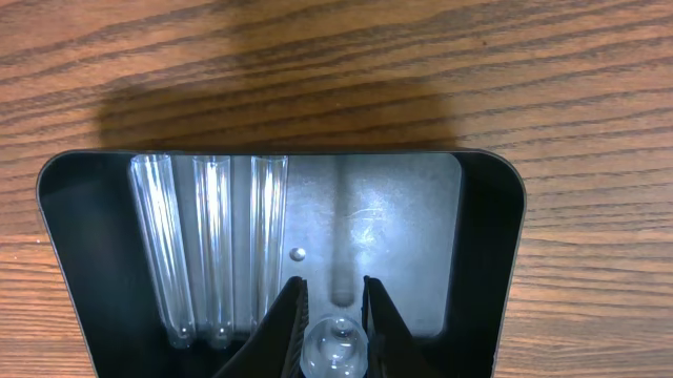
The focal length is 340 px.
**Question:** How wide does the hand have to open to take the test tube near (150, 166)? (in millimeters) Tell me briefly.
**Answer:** The test tube near (150, 166) is roughly 20 millimetres across.

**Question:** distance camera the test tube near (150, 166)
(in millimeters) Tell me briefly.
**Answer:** The distance between the lens and the test tube near (150, 166) is 170 millimetres.

